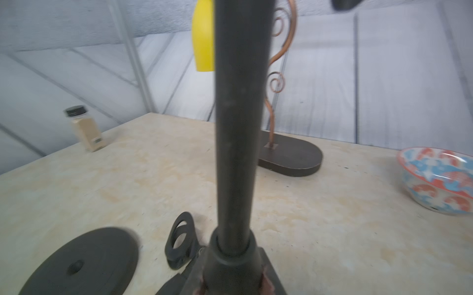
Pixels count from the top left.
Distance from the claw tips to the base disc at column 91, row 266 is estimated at 7.8 inches.
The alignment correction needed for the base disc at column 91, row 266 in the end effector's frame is 6.4 inches to the left and 4.0 inches down.
